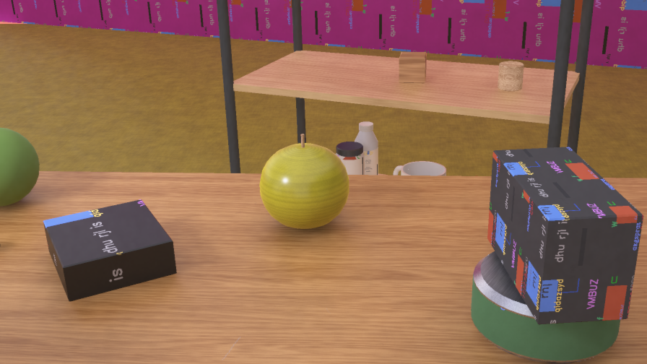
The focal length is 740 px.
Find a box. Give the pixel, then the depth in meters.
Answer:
(563, 235), 0.365 meters

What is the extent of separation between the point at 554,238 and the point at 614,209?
35 millimetres

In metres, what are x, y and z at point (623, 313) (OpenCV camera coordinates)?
(0.156, 0.068, 0.385)

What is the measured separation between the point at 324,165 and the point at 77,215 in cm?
18.6

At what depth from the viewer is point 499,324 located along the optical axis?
415mm

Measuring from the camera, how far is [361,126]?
1540 mm

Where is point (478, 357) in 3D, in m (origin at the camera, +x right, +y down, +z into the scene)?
(0.088, 0.099, 0.418)

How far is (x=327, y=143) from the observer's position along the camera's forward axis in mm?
2630

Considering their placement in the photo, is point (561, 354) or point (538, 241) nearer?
point (538, 241)

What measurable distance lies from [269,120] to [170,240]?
2.399 m

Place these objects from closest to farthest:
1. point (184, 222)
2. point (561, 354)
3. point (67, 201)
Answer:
point (561, 354) → point (184, 222) → point (67, 201)

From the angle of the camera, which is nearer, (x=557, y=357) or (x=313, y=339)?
(x=557, y=357)

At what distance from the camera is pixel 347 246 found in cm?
54.5

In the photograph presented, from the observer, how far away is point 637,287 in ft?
1.581

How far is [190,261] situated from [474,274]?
207 millimetres

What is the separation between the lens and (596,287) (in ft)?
1.239

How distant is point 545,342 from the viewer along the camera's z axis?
40.2 cm

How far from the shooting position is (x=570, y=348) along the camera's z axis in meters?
0.402
